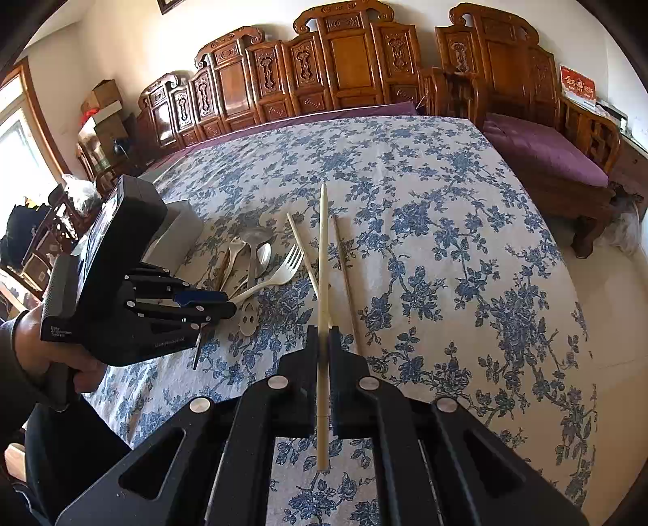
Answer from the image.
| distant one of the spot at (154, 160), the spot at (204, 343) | The spot at (154, 160). |
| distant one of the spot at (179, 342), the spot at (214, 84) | The spot at (214, 84). |
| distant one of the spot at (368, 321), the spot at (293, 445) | The spot at (368, 321). |
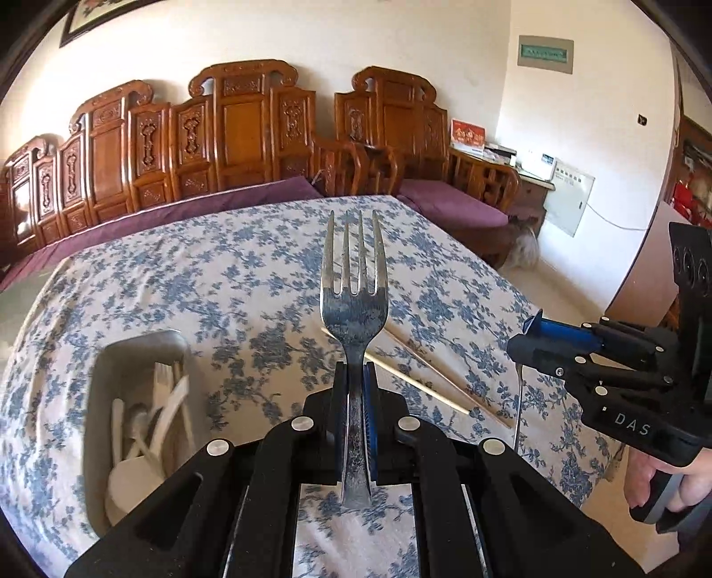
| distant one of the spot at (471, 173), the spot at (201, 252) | The spot at (471, 173). |
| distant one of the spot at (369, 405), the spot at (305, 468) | The spot at (369, 405). |
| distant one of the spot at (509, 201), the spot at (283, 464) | The spot at (509, 201). |
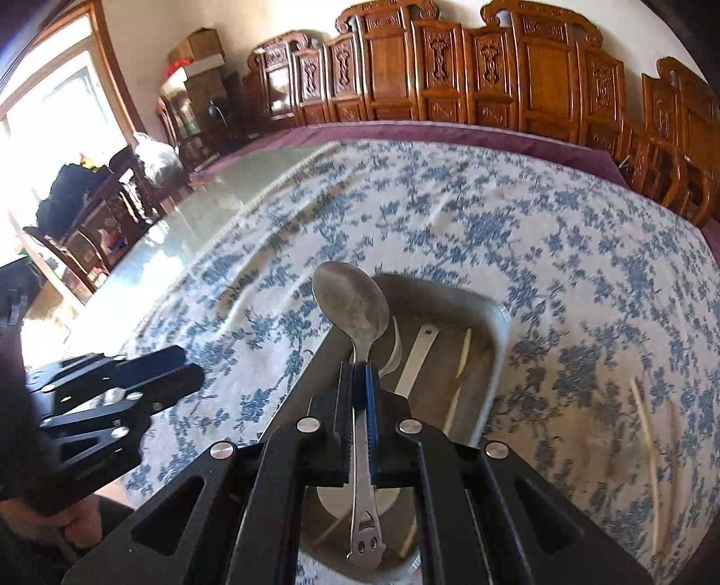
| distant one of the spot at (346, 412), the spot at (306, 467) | The spot at (346, 412). |
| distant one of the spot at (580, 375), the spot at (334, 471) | The spot at (580, 375). |
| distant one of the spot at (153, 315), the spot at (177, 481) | The spot at (153, 315). |
